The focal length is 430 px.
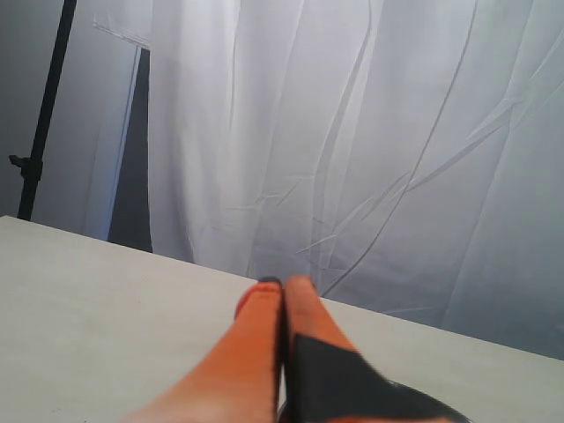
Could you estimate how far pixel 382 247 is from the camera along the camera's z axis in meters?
0.832

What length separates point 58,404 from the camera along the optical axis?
37.3 cm

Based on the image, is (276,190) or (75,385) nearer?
(75,385)

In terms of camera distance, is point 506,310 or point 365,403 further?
point 506,310

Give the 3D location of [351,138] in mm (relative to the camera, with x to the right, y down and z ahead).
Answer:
(128, -97, 787)

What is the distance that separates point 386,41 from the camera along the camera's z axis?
2.445 ft

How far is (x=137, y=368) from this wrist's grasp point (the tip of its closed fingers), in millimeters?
379

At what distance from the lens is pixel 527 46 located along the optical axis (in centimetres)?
72.8

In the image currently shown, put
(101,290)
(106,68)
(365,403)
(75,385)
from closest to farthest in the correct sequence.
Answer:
(365,403) → (75,385) → (101,290) → (106,68)

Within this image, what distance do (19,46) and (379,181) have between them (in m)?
0.803

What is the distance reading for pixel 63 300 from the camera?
20.35 inches

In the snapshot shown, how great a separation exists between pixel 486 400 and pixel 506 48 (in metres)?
0.546

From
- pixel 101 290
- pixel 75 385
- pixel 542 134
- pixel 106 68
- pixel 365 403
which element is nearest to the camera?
pixel 365 403

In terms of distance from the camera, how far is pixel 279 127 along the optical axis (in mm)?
785

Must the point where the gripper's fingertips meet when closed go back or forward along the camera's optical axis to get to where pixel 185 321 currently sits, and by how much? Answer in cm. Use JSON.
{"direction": "forward", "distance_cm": 42.0}

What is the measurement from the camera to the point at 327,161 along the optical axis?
798 millimetres

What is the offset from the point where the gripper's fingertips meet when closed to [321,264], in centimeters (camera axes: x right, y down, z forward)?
(7.8, 11.0, 72.5)

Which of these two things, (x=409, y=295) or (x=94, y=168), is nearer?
(x=409, y=295)

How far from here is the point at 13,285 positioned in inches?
20.49

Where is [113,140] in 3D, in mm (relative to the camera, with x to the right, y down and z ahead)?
(-388, -119, 1011)

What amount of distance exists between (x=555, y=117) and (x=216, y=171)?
1.973ft

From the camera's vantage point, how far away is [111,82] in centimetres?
97.0

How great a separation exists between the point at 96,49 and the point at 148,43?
0.725 feet

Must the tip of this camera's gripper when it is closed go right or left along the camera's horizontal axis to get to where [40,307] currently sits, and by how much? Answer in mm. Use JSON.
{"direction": "left", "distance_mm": 272}

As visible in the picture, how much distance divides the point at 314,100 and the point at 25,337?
55.3cm

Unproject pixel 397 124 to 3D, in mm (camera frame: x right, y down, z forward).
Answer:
(208, -120, 777)
